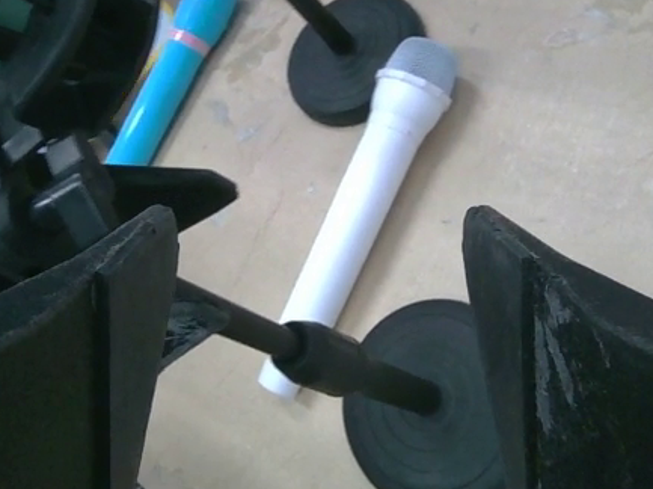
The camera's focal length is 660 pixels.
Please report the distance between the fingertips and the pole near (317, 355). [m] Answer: roughly 0.126m
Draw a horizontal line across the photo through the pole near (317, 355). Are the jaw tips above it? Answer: yes
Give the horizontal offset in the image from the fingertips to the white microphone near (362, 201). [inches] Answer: 0.9in right
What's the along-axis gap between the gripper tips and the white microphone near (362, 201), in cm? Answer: roughly 14.2cm
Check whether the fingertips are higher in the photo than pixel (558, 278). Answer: yes
